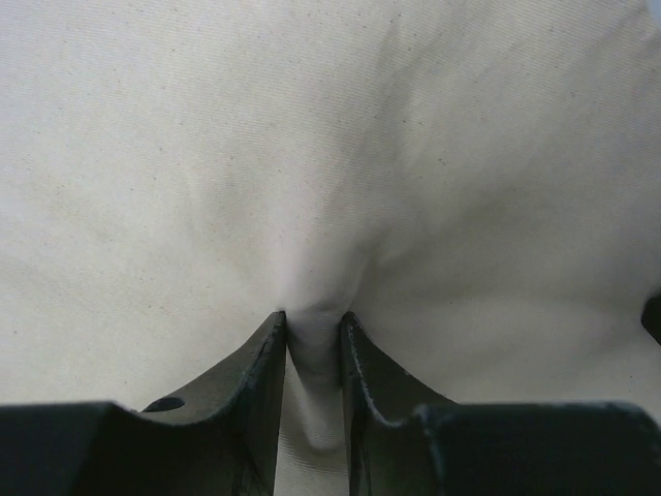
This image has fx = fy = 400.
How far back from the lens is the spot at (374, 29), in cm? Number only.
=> 11.5
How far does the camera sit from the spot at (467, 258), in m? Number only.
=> 0.146
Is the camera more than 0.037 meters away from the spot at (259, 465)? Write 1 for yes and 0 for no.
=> 1
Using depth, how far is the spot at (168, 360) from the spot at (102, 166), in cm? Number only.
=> 7.5
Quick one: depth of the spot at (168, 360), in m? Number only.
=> 0.155
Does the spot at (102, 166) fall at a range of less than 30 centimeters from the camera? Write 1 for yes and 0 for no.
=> 1
